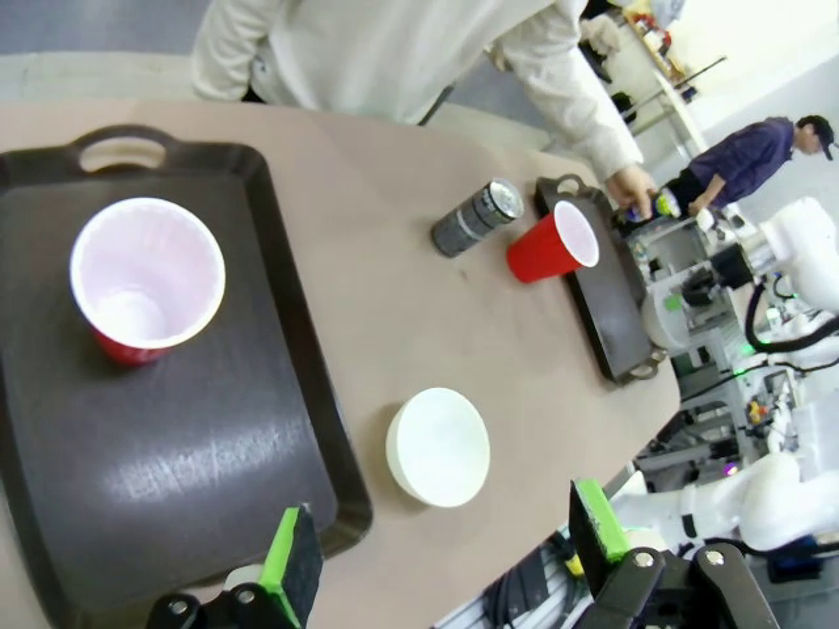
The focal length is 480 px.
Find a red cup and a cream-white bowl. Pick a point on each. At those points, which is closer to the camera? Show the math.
Red cup: pixel (556, 240), depth ~ 59.3 cm
Cream-white bowl: pixel (438, 446), depth ~ 43.5 cm
Compare the depths: 43.5 < 59.3
Closer: cream-white bowl
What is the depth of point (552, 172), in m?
0.89
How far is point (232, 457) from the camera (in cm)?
35.2
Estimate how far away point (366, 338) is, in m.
0.48
